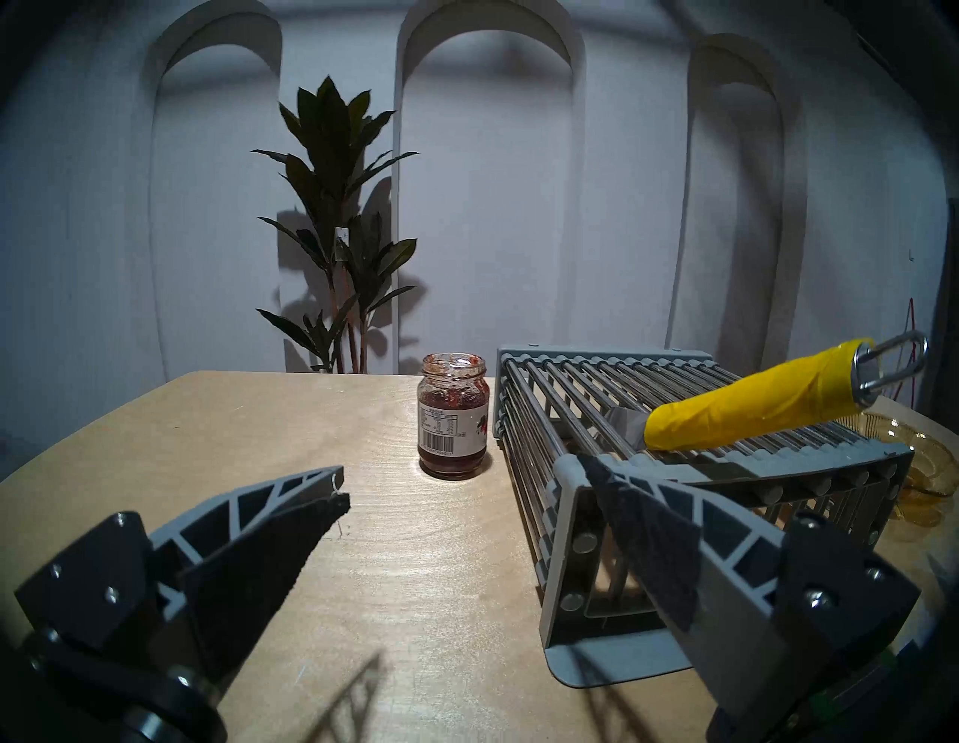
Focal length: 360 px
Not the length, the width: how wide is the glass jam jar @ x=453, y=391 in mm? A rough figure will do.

I'd put it at 55 millimetres.

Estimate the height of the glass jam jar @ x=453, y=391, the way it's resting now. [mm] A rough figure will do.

It stands 84 millimetres high.

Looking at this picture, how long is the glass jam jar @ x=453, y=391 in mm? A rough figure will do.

Approximately 100 millimetres.

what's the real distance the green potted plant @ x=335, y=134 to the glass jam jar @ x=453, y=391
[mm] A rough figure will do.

Around 1266 millimetres, point to point.

